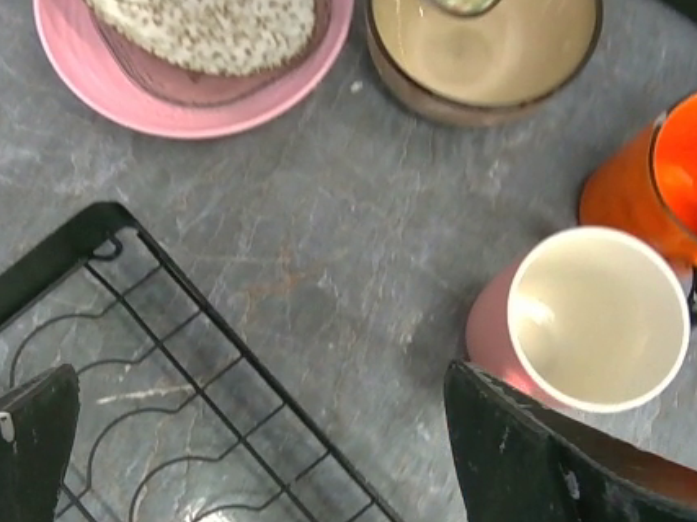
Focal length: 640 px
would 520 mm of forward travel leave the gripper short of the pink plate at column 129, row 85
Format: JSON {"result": false}
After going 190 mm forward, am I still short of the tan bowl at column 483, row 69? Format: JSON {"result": true}
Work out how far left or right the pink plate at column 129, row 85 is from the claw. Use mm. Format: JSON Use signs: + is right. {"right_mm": -82}
